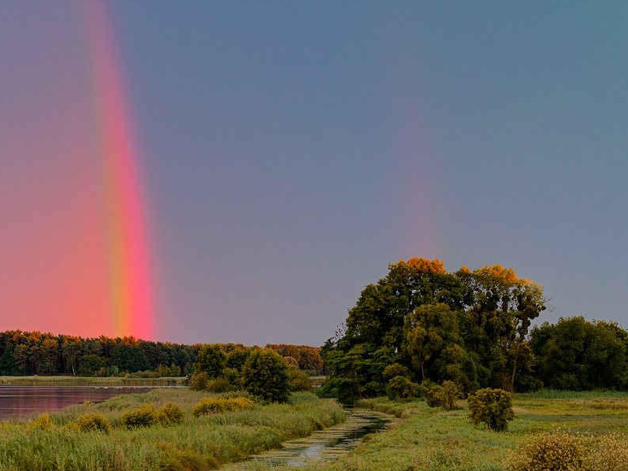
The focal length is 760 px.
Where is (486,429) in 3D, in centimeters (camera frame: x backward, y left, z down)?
(-3678, -794, 900)

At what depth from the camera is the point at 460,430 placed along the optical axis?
3549 centimetres

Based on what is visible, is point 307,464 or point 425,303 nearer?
point 307,464

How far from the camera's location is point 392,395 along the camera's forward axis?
72284 mm

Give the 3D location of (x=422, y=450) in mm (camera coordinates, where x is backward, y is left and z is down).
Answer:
(-25442, -3450, 6904)

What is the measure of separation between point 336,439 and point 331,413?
39.3 ft

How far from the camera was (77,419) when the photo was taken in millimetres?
34288

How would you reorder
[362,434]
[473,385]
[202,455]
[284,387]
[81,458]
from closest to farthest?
[81,458], [202,455], [362,434], [284,387], [473,385]

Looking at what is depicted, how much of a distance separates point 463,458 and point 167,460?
34.7ft

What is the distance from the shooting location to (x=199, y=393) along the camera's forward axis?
65622 mm

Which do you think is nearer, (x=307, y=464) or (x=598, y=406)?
(x=307, y=464)

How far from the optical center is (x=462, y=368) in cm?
7307

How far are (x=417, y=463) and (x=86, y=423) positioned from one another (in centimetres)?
1647

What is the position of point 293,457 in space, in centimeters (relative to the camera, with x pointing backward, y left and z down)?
(-3227, 91, 913)

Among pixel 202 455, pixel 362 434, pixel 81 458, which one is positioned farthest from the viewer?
pixel 362 434

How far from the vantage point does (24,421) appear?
36.4 meters

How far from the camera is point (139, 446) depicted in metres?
26.7

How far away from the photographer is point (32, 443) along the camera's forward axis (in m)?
24.6

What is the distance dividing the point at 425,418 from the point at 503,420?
10752mm

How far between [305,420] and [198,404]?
6495 mm

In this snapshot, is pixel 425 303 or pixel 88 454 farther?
pixel 425 303

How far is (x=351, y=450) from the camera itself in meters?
33.4

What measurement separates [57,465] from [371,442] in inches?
580
